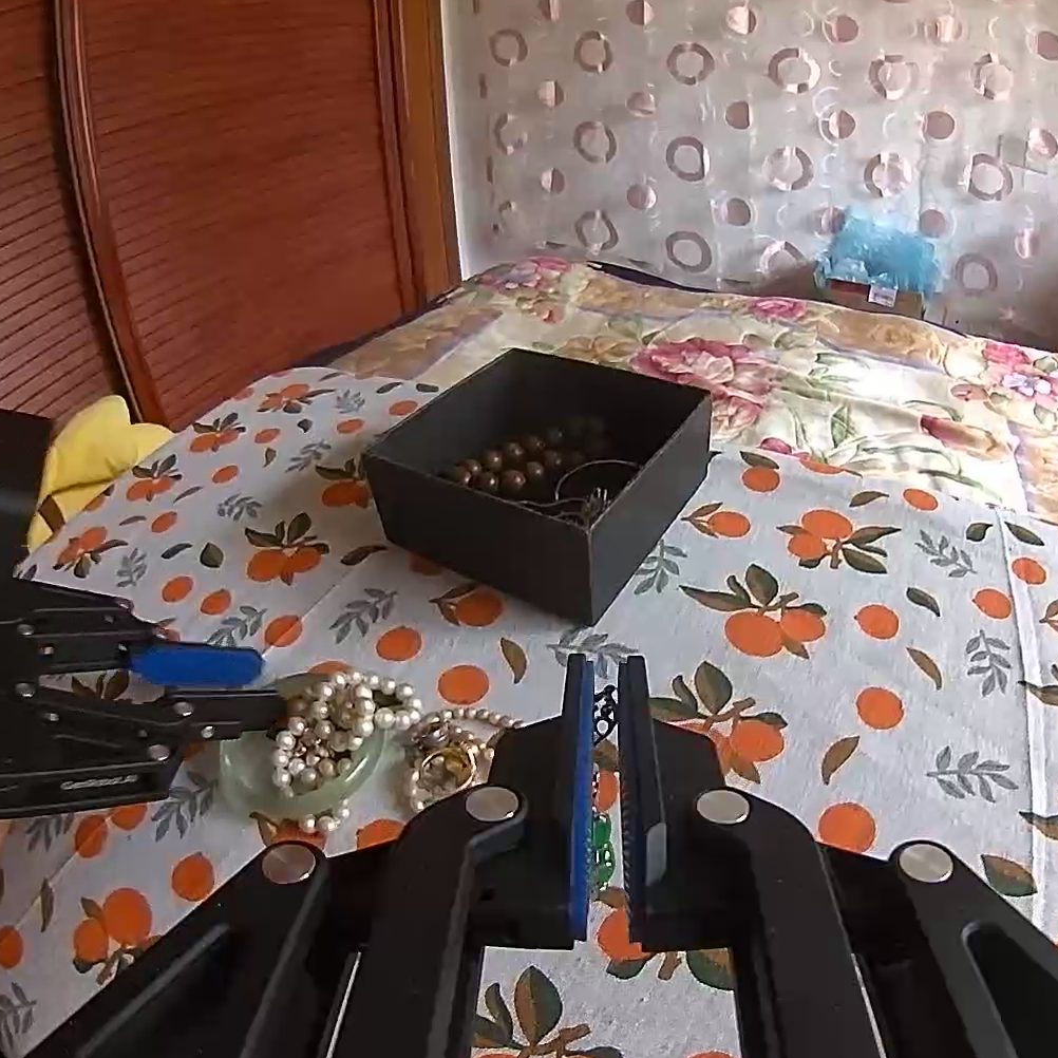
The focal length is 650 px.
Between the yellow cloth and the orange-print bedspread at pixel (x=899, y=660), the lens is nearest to the orange-print bedspread.
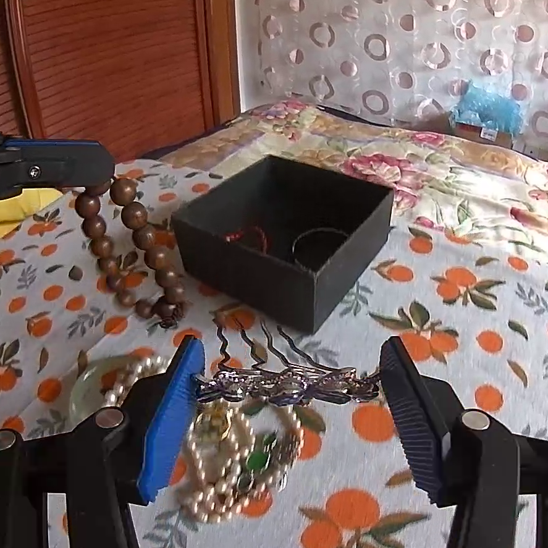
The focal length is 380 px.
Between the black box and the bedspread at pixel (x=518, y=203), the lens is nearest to the black box.
